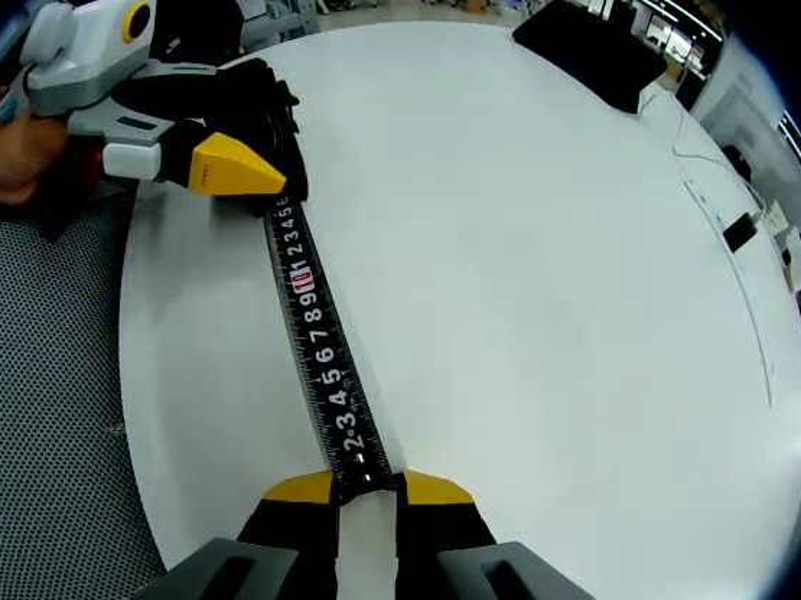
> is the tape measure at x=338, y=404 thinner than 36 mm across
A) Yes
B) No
A)
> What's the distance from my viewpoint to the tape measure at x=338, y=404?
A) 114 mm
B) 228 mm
A)
